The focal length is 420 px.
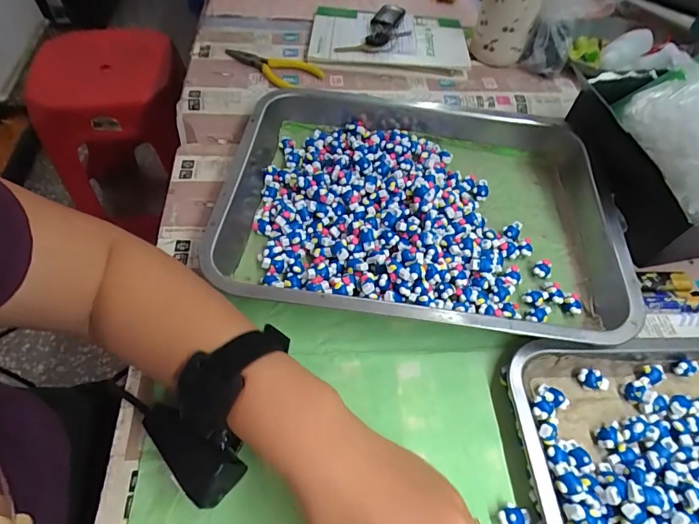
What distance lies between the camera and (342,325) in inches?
13.58

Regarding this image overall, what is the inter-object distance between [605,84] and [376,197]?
27.1 cm

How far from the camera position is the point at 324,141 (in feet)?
1.49

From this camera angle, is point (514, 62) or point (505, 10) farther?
point (514, 62)

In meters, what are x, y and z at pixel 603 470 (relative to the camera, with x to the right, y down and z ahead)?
(0.176, 0.145, 0.291)

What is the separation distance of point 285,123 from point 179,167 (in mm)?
126

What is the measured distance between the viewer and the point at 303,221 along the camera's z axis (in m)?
0.39

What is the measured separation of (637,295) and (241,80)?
488mm

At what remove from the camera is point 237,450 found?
0.875ft

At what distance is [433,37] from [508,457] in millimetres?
487

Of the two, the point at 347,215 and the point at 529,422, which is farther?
the point at 347,215

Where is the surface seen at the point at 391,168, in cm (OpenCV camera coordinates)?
(4.1, -9.2, 41.2)

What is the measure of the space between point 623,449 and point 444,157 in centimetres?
30.4

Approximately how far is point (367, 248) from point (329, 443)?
181 millimetres

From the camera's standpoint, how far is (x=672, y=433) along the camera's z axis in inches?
12.03

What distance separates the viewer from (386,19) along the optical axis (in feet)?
1.79

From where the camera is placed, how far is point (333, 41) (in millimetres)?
497

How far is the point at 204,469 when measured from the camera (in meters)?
0.24

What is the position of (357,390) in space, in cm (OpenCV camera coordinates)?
(0.6, 9.7, 31.6)

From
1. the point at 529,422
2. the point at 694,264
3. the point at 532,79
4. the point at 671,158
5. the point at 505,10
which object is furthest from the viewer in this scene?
the point at 532,79

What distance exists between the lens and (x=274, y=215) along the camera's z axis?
0.39 metres

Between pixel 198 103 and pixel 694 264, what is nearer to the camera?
pixel 694 264

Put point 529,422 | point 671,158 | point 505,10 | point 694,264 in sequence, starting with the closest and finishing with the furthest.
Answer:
1. point 529,422
2. point 671,158
3. point 694,264
4. point 505,10
